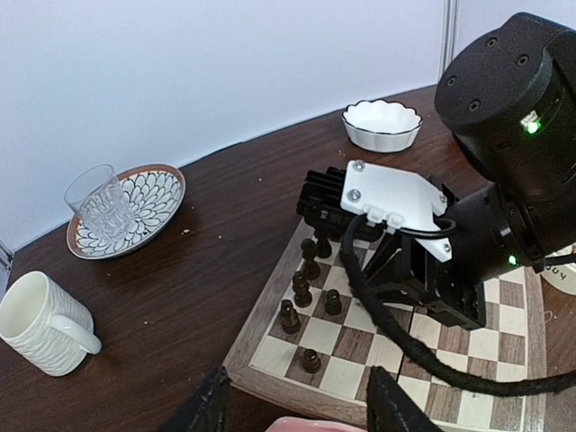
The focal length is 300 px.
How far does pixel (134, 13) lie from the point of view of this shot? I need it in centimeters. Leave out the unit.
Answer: 35.0
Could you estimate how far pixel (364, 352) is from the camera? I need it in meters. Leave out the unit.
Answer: 0.235
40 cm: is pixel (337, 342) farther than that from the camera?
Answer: no
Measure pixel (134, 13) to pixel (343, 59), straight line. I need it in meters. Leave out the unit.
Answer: 0.424
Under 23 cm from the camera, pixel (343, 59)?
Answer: no
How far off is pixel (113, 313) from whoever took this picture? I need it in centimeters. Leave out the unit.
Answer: 31.2
